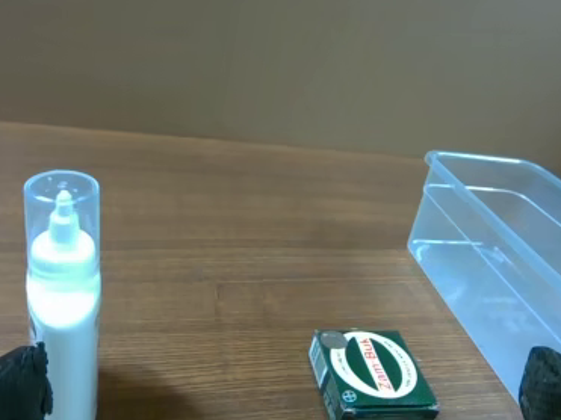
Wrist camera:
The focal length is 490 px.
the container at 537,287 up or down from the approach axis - Down.
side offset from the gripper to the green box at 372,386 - Right: 5.0 cm.
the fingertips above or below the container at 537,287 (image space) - Below.
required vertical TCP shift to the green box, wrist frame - Down: 15.7 cm.
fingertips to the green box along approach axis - 14.2 cm.
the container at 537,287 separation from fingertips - 28.3 cm.
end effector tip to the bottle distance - 13.8 cm.
